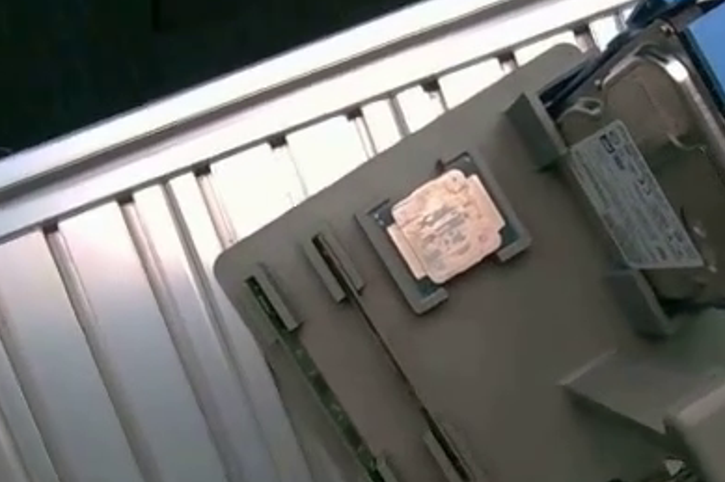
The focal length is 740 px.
* **the processor chip near (x=446, y=231) depth estimate:** 13 inches
* **lens-to-grey moulded parts tray near (x=437, y=391) distance:** 14 inches
* **the processor chip near (x=446, y=231) grasp width:** 2 inches
